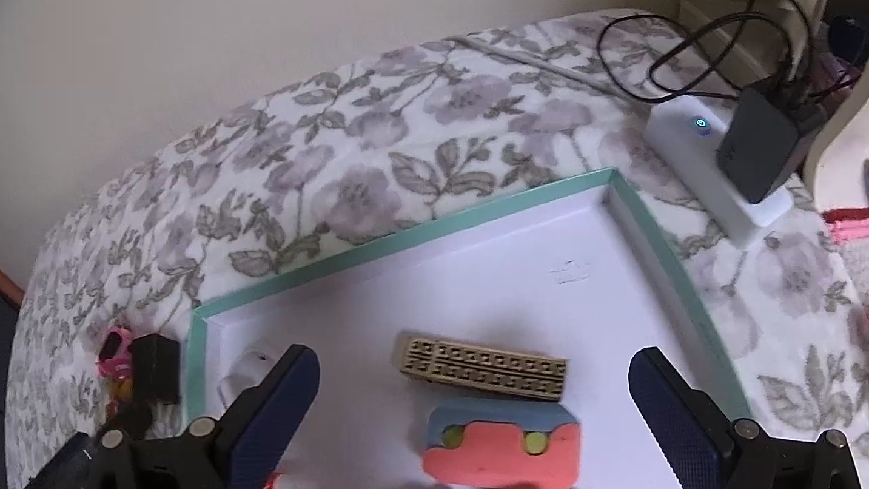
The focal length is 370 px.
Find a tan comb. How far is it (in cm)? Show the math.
Location: (483, 373)
Edges: (478, 390), (485, 346)
Apparent span = √((485 − 478)² + (390 − 346)²) = 45 px
Physical span ≈ 2.1 cm
Distance from the camera = focal length × physical span ÷ apparent span = 370 × 2.1 ÷ 45 = 17.3 cm
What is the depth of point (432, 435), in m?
0.152
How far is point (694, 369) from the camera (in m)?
0.160
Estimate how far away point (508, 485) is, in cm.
13.6
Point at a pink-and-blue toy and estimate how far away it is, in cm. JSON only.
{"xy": [504, 449], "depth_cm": 14.2}
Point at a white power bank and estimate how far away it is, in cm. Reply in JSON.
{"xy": [701, 151], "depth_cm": 20.2}
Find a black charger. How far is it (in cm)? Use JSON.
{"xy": [761, 142], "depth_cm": 14.8}
